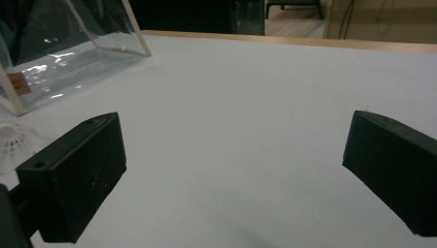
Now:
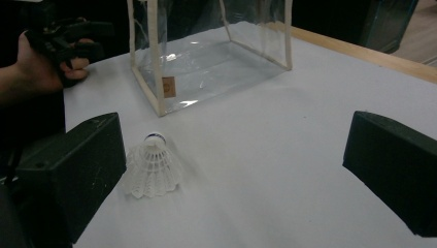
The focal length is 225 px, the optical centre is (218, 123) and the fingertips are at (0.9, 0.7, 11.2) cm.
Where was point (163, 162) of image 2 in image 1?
[21, 145]
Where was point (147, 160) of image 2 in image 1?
[1, 147]
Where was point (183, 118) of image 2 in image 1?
[47, 111]
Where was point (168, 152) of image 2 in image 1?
[27, 136]
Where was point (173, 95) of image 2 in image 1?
[28, 91]
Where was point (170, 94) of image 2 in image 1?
[24, 91]
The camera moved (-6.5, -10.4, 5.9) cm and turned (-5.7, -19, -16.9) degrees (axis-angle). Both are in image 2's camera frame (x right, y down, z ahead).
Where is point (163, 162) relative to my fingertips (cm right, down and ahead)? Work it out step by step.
In image 1: (21, 145)
Lens distortion: small
Corrected for the turn = (21, 145) rotated by (5.7, 19, 16.9) degrees = (129, 83)
Disparity in y = 83 - 162 = -79 px
Pixels from centre = 83 - 123 = -40 px
Depth = (focal length · move down - pixels from centre · move ahead) / disparity = (225 · (-10.4) - (-40) · 5.9) / (-79) = (-2340 - (-236)) / (-79) = -2104 / (-79) = 26.6 cm
Right of the camera = (x - centre x) · depth / focal length = (163 - 218) · 26.6 / 225 = -6.5 cm
Down from the camera = (y - centre y) · depth / focal length = (162 - 123) · 26.6 / 225 = 4.6 cm
From the fingertips = (right, down, depth) - fingertips = (-6.5, 4.6, 26.6) - (0.9, 0.7, 11.2) = (-7.4, 3.9, 15.4) cm
Between the fingers? no
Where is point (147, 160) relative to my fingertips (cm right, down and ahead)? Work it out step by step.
In image 1: (1, 147)
Lens distortion: small
Corrected for the turn = (1, 147) rotated by (5.7, 19, 16.9) degrees = (116, 80)
Disparity in y = 80 - 160 = -80 px
Pixels from centre = 80 - 123 = -43 px
Depth = (focal length · move down - pixels from centre · move ahead) / disparity = (225 · (-10.4) - (-43) · 5.9) / (-80) = (-2340 - (-253.7)) / (-80) = -2086.3 / (-80) = 26.1 cm
Right of the camera = (x - centre x) · depth / focal length = (147 - 218) · 26.1 / 225 = -8.2 cm
Down from the camera = (y - centre y) · depth / focal length = (160 - 123) · 26.1 / 225 = 4.3 cm
From the fingertips = (right, down, depth) - fingertips = (-8.2, 4.3, 26.1) - (0.9, 0.7, 11.2) = (-9.1, 3.6, 14.9) cm
Between the fingers? no
